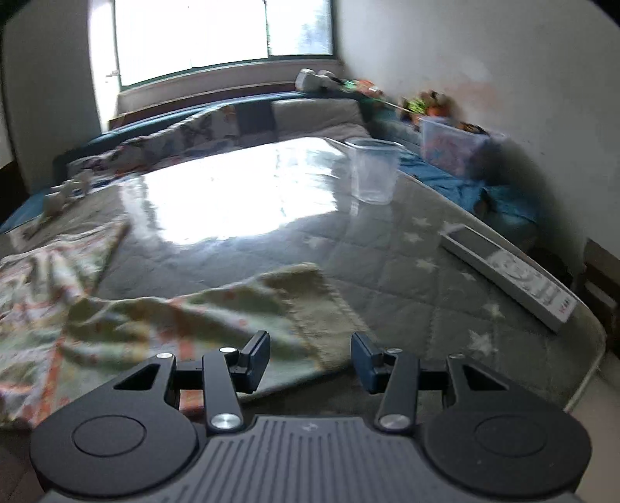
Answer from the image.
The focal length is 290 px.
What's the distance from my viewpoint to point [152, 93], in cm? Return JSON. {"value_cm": 178.9}
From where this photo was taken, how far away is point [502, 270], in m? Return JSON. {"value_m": 0.213}
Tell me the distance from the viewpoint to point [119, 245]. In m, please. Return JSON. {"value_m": 0.308}
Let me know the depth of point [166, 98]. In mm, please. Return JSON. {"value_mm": 1858}
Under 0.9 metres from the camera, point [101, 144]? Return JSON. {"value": false}
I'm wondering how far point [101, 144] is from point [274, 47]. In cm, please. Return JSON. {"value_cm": 175.4}
